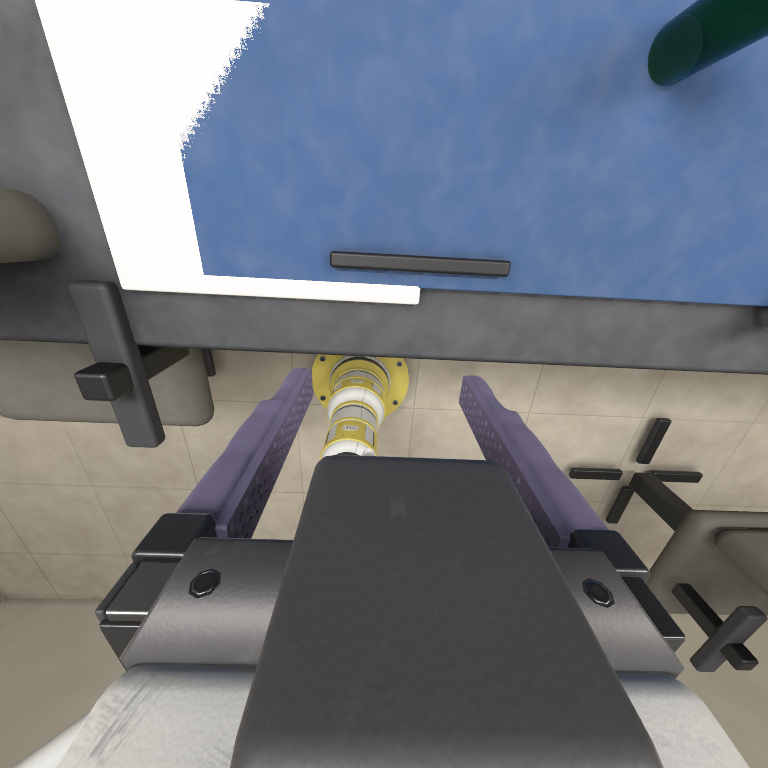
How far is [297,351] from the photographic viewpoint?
1.721 feet

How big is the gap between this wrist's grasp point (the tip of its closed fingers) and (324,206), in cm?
35.6

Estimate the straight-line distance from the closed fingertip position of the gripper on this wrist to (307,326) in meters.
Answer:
0.371

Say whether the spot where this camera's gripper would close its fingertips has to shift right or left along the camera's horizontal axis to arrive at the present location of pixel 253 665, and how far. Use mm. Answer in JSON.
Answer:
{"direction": "left", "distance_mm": 20}

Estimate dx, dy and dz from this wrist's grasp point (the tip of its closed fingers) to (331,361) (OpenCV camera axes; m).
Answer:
(-0.221, -0.095, 1.113)

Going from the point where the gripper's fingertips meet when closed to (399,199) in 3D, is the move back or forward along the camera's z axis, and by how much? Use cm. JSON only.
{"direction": "forward", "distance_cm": 24.6}

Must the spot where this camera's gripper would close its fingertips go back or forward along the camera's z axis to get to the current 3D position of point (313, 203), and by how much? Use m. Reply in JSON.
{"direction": "forward", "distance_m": 0.247}

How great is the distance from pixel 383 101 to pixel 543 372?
1.254 metres

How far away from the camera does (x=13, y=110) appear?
15.07 inches

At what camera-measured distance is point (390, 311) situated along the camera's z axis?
19.47 inches

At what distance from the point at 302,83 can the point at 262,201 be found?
5.43 inches

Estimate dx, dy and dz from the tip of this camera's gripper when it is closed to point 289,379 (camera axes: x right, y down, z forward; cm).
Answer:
(-4.7, -0.3, -2.0)

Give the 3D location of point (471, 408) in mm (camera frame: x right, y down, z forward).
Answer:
(43, 12, 149)

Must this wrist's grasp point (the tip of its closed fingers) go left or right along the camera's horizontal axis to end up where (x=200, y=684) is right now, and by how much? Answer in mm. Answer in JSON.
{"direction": "left", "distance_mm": 25}

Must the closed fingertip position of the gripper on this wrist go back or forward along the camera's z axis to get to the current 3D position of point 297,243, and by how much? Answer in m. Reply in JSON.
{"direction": "forward", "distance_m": 0.267}

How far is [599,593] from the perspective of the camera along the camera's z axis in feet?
0.174

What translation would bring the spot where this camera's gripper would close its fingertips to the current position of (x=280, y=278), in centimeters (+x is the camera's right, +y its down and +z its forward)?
(-15.5, -15.8, 28.7)

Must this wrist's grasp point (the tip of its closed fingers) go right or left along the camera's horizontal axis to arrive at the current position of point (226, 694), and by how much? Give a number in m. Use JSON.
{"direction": "left", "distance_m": 0.022}

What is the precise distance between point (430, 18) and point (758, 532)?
1.545 metres

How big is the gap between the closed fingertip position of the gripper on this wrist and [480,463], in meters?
0.120
